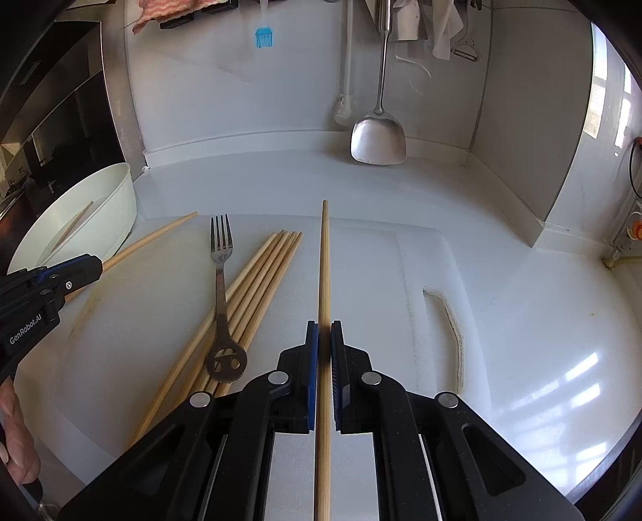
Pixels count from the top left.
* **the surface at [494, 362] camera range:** 16 centimetres
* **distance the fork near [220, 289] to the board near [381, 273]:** 14 centimetres
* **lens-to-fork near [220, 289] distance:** 19 centimetres
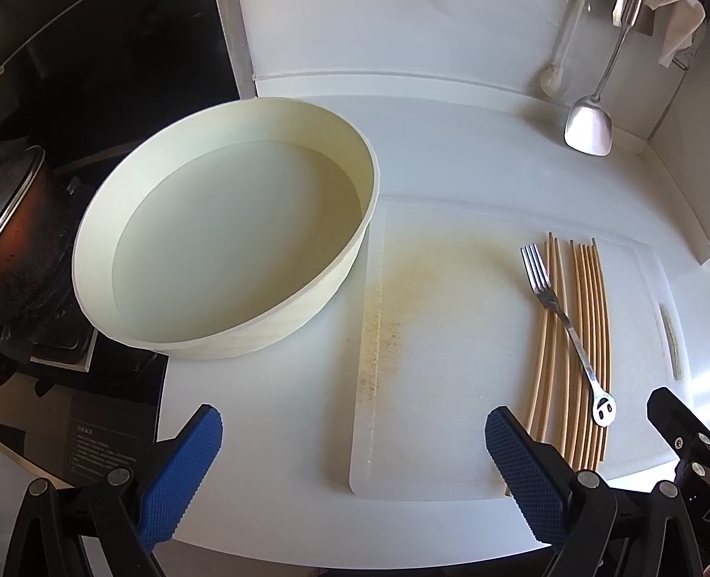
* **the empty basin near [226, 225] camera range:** 29 centimetres
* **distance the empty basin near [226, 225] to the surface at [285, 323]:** 14 centimetres
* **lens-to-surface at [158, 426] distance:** 22 centimetres
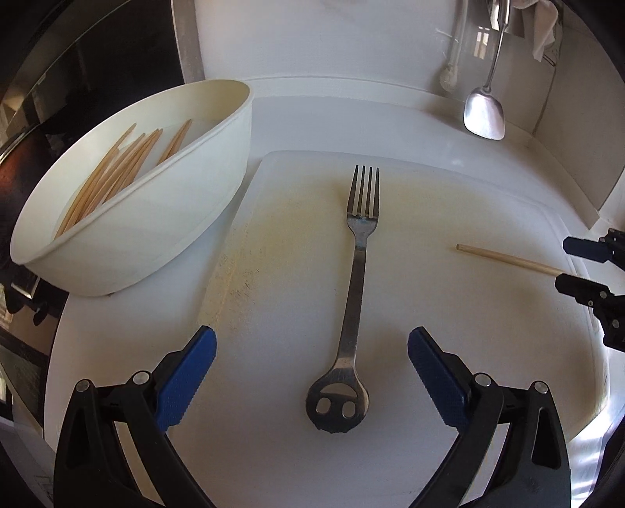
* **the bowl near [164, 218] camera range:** 12 centimetres
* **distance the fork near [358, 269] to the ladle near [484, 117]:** 40 centimetres
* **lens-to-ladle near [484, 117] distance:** 28 centimetres
